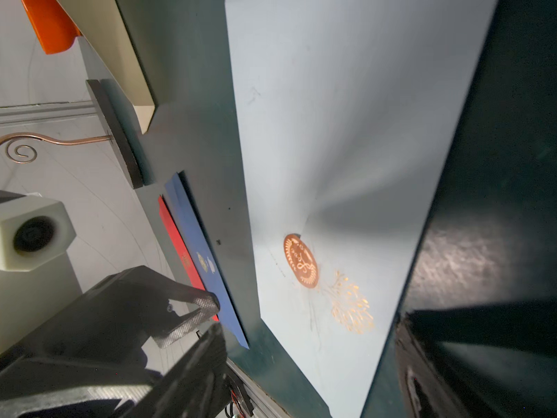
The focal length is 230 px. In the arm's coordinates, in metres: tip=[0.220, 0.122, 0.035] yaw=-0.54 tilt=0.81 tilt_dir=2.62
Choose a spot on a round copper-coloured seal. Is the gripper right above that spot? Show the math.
Round copper-coloured seal: at (300, 260)
Spot straight below the gripper: (350, 298)
Error right in the image: about -0.035 m
Error up in the image: about 0.000 m
Image right, in the arm's axes = (cos(yaw), sin(yaw)) = (cos(-0.54), sin(-0.54)) = (0.858, -0.514)
Image up, in the arm's axes = (-sin(yaw), cos(yaw)) = (0.514, 0.858)
Move = error right * image right + error up * image up = -0.035 * (0.858, -0.514) + 0.000 * (0.514, 0.858) = (-0.030, 0.018) m
New position = tip + move = (0.220, 0.122) + (-0.030, 0.018) = (0.190, 0.140) m
Distance to move = sqrt((-0.030)^2 + 0.018^2) = 0.035 m
Lined up (within 0.02 m)? 0.035 >= 0.02, so no
